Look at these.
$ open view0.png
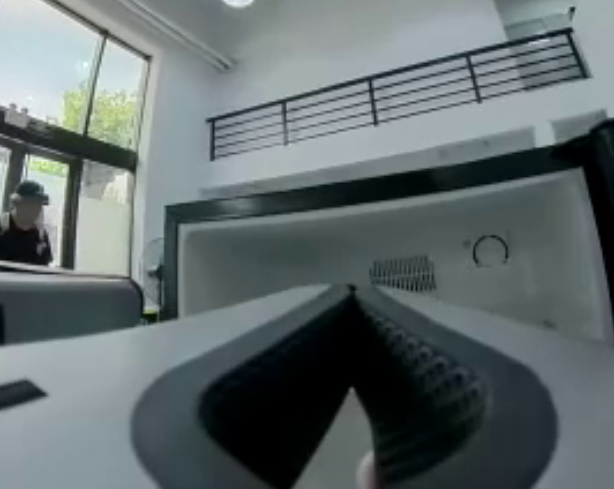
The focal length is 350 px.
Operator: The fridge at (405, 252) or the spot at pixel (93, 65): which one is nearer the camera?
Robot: Closer: the fridge at (405, 252)
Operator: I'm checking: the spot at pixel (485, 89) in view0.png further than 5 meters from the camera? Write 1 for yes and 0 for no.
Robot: 0
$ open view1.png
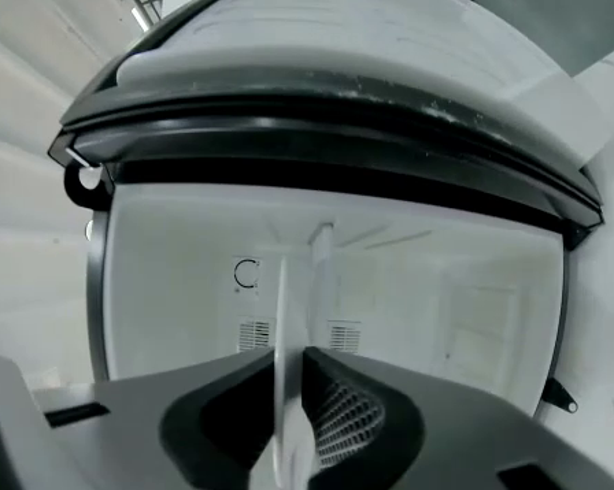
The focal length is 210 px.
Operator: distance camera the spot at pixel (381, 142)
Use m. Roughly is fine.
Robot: I'd say 0.1 meters.
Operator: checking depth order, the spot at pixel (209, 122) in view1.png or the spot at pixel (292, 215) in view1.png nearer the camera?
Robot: The spot at pixel (209, 122) in view1.png is nearer the lens.
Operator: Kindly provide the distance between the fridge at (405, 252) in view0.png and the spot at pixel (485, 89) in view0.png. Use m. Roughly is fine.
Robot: Around 4.3 meters.
